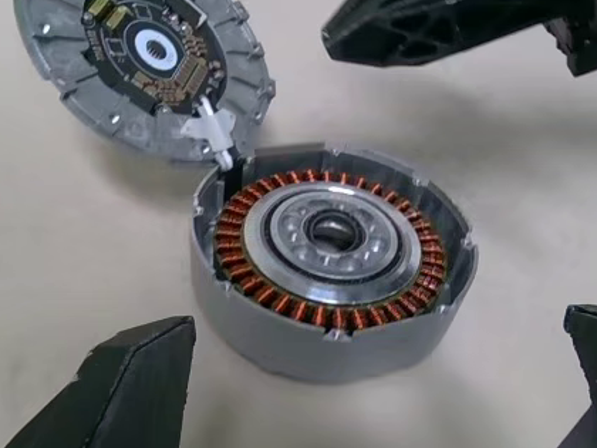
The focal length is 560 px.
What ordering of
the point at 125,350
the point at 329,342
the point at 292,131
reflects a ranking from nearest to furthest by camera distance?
the point at 125,350
the point at 329,342
the point at 292,131

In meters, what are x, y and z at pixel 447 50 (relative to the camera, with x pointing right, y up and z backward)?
(0.044, 0.051, -0.169)

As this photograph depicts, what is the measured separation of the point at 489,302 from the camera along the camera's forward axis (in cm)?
19.4

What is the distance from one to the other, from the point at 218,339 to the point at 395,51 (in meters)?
0.101

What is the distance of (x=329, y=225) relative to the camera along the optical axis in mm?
183

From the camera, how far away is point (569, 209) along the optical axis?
0.791 ft

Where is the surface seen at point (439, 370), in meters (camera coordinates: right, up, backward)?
(0.044, -0.046, -0.170)

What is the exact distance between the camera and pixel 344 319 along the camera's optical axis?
0.513ft

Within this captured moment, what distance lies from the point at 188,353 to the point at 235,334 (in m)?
0.061

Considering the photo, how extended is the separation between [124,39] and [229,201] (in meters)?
0.063

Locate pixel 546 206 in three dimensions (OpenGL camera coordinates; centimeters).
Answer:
(10.8, 0.7, -24.0)

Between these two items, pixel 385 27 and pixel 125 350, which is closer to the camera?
pixel 125 350

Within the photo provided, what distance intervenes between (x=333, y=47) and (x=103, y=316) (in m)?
0.104

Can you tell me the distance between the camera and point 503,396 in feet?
0.545

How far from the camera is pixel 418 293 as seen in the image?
0.167m

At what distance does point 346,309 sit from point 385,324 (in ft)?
0.051

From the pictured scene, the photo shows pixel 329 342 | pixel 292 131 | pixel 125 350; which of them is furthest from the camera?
pixel 292 131

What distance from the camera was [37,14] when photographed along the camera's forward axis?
167 millimetres

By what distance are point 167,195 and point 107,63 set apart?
5.0cm

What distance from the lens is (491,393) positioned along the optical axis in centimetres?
16.6

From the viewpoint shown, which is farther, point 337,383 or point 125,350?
point 337,383

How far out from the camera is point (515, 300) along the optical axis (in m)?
0.197

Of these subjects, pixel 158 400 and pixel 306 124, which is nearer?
pixel 158 400
